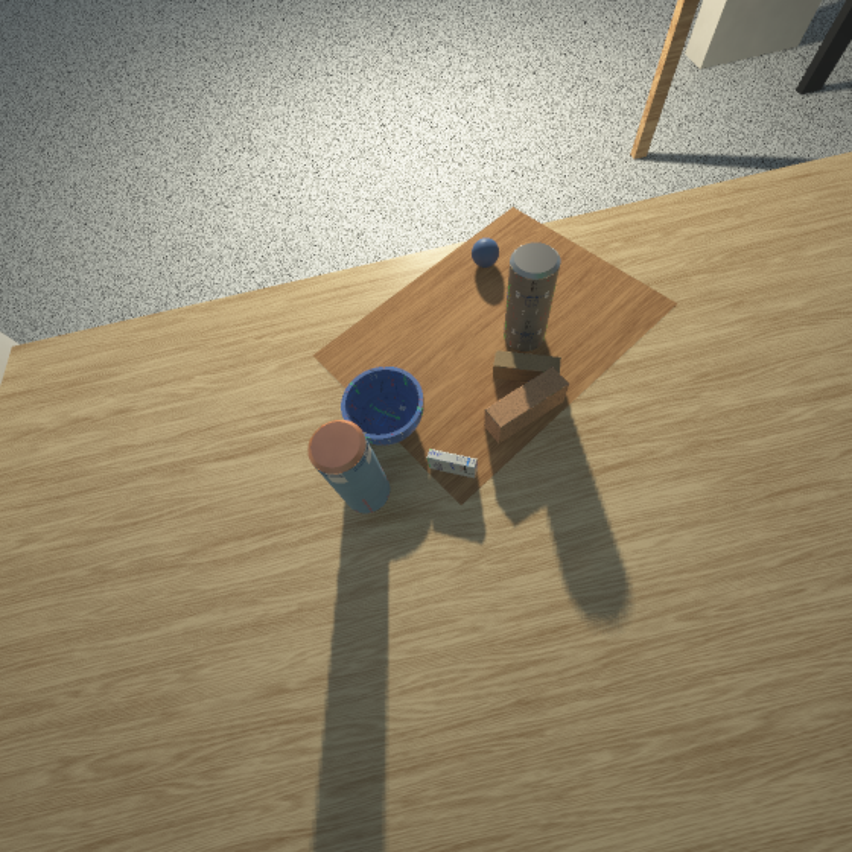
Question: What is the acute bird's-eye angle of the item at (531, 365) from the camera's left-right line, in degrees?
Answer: 12

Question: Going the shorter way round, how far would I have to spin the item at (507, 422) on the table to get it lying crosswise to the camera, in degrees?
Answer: 33

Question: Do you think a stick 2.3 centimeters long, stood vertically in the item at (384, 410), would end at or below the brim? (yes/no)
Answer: yes

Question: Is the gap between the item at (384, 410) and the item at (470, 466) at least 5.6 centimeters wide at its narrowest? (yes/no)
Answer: no

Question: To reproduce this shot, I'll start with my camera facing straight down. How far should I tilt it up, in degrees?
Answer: 28

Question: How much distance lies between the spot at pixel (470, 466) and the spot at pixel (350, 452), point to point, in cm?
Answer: 14.8

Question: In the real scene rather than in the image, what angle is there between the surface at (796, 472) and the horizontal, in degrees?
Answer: 0

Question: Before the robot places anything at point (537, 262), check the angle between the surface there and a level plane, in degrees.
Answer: 0

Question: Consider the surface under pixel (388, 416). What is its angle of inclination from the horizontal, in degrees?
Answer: 0

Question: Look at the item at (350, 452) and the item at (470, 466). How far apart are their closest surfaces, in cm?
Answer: 5.0

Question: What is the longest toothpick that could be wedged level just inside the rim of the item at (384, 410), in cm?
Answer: 8.5

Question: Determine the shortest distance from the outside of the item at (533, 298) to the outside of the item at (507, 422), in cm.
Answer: 5.4

